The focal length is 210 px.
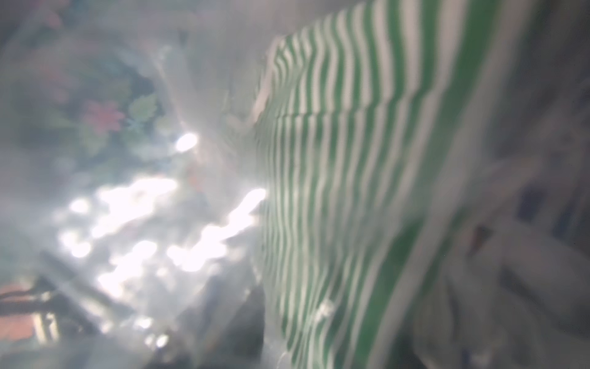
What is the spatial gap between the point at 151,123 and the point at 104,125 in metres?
0.09

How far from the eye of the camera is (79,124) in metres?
0.44

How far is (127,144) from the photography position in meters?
0.49

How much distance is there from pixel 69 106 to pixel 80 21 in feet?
0.52

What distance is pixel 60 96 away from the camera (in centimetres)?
42.4

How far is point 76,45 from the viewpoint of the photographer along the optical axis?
0.42 m

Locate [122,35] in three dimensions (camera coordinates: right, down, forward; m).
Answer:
(-0.389, -0.293, 0.448)

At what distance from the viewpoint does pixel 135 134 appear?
493mm

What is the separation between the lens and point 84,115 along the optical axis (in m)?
0.45

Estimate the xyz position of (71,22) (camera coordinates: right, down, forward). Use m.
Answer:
(-0.456, -0.291, 0.410)

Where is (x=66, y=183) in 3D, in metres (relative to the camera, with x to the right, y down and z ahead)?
(-0.513, 0.005, 0.452)

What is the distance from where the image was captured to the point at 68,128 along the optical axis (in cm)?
43.8

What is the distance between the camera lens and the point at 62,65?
0.41m

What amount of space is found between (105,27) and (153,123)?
190 millimetres

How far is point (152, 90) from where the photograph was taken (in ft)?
1.61
